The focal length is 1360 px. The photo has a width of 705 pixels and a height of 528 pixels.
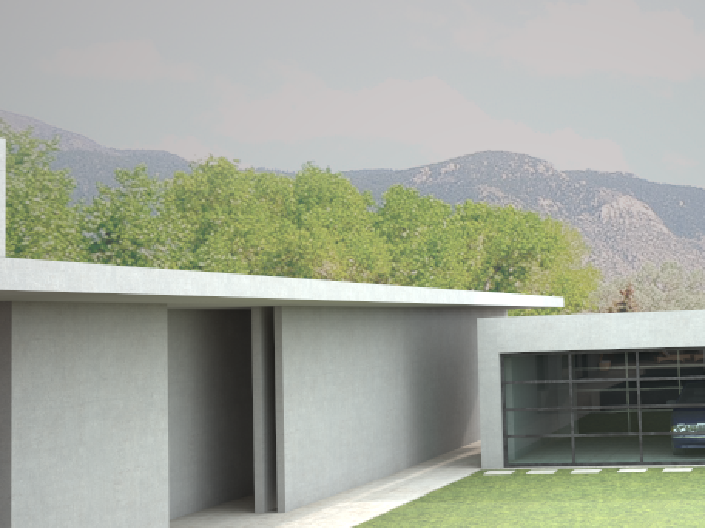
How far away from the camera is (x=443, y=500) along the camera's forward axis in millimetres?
20868

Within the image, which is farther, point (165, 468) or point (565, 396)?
point (565, 396)

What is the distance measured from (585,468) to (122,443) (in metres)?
11.4

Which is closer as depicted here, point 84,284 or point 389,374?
point 84,284

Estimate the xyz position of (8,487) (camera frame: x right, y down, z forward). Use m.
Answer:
(-3.24, 2.11, 13.67)

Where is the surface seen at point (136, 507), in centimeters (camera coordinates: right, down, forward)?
(-240, 273, 1600)

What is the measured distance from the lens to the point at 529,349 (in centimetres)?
2522

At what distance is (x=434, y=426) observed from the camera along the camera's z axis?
2808 centimetres

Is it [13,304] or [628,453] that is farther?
[628,453]

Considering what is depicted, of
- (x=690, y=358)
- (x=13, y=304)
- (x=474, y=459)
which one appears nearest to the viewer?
(x=13, y=304)

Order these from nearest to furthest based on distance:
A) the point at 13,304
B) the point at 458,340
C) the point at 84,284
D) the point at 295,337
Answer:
1. the point at 84,284
2. the point at 13,304
3. the point at 295,337
4. the point at 458,340

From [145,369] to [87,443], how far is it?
4.99 feet

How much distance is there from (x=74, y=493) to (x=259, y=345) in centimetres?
604

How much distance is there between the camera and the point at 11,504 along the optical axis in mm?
13657

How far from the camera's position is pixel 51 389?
47.2ft

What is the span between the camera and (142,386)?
639 inches

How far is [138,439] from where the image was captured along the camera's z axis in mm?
16076

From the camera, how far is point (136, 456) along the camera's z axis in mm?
16035

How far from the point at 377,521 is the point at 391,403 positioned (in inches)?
255

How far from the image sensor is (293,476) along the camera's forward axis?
2061cm

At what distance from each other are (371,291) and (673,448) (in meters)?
7.97

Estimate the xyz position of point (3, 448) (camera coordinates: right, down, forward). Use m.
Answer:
(-3.30, 1.75, 13.70)

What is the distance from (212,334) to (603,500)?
653 centimetres
